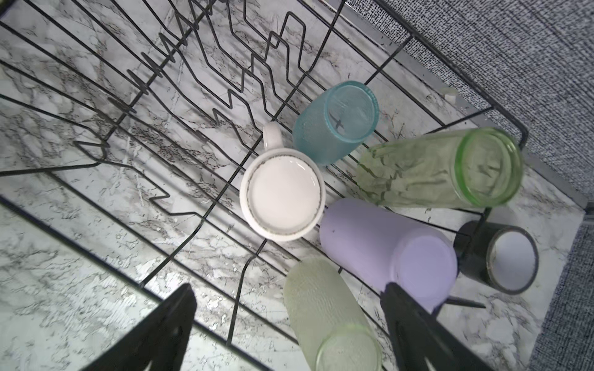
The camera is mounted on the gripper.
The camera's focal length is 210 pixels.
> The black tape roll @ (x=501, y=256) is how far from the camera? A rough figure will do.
31 cm
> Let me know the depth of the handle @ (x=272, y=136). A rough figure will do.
21 cm
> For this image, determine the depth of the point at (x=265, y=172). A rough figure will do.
19 cm
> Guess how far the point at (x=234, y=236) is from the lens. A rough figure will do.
29 cm
